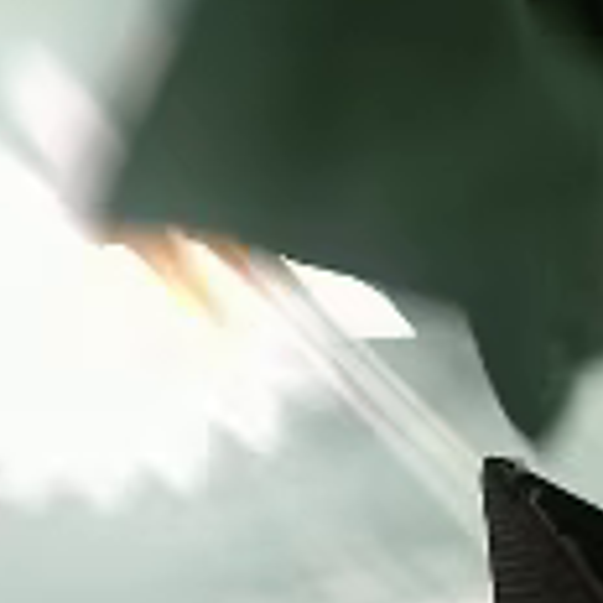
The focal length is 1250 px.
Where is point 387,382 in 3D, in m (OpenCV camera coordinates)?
(0.020, 0.019, 0.300)

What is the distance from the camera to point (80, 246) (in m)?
0.230

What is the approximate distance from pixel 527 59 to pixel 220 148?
7.3cm

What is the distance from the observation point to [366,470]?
1.035 ft

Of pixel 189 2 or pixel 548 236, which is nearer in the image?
pixel 189 2

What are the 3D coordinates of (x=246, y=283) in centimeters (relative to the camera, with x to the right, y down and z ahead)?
(-1.1, -0.4, 25.7)

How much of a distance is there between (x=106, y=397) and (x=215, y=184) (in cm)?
5.0

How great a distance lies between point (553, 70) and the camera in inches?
10.71

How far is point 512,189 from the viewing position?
11.28 inches

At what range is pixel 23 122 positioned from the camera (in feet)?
0.685

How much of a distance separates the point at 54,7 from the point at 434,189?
102mm

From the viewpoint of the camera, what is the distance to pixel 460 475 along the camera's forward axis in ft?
1.115

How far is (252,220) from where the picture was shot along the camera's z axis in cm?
24.9

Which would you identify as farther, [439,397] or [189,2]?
[439,397]

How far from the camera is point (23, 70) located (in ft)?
0.669

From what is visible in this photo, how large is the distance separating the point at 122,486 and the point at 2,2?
0.116 meters

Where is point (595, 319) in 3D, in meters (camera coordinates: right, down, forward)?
(0.078, 0.005, 0.335)

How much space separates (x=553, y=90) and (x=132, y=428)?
11.7 centimetres

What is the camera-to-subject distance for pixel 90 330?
9.52 inches

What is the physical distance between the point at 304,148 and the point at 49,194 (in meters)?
0.053

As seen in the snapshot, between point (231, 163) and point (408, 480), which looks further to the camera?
point (408, 480)
